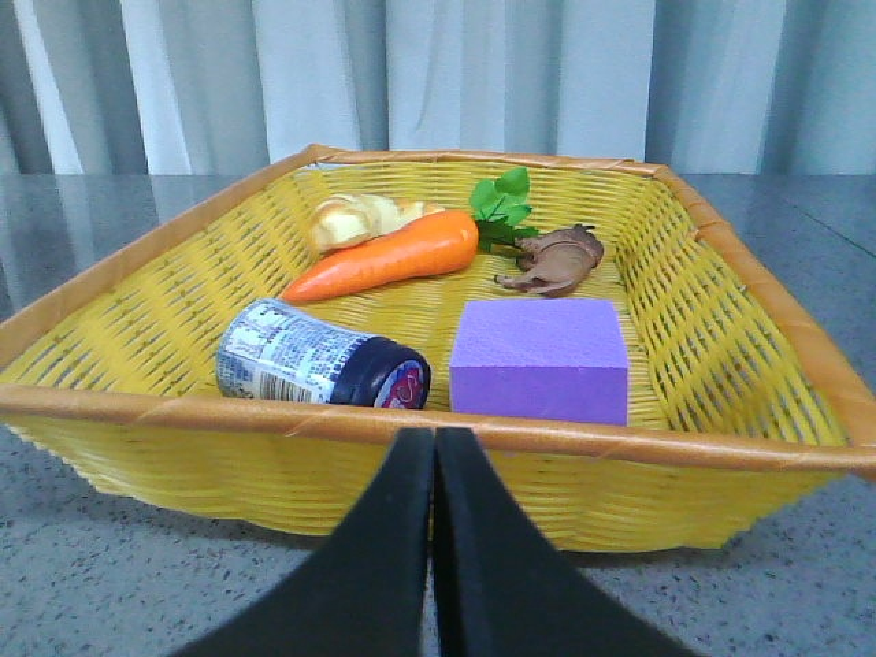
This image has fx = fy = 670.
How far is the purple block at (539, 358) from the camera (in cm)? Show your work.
Actual span: about 6.0 cm
Edge pixels: (452, 354), (629, 363)
Span in pixels = sqrt((629 - 452)^2 + (363 - 354)^2) = 177 px
Distance from the camera = focal length * actual span / span in pixels = 670 * 6.0 / 177 = 22.7 cm
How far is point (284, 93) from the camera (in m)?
0.719
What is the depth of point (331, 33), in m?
0.679
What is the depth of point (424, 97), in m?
0.699
